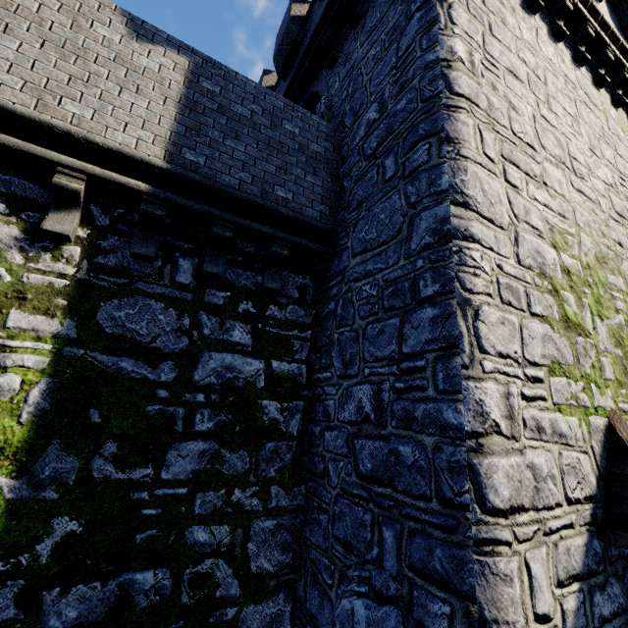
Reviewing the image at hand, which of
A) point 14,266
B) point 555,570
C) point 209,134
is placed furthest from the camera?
point 209,134

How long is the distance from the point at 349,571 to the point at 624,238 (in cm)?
763

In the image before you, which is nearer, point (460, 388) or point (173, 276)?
point (460, 388)

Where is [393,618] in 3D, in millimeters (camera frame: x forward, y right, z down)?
(2971, 757, 2883)

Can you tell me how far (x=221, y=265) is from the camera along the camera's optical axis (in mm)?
5023

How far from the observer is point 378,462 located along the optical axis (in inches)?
146

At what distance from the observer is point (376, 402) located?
395 cm

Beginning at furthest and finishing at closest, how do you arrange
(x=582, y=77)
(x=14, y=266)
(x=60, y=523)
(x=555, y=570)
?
(x=582, y=77) → (x=14, y=266) → (x=60, y=523) → (x=555, y=570)

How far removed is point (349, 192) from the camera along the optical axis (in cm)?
576

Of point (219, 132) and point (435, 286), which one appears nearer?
point (435, 286)

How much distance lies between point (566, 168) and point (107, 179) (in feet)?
24.2

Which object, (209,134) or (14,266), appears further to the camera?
(209,134)

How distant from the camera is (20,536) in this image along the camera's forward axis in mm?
3395

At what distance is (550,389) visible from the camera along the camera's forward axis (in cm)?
362

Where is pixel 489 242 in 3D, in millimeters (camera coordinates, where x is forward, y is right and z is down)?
(3707, 2068, -840)

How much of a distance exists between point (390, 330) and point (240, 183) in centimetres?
339

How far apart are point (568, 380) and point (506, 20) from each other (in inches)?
258

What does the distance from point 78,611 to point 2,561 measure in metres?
0.98

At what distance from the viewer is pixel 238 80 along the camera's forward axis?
5.63 m

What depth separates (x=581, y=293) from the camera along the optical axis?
15.1 feet

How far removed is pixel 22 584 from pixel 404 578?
13.1ft

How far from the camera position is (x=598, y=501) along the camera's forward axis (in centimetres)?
354

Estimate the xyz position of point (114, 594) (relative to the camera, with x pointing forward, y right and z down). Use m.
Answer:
(3.65, -2.32, 3.26)
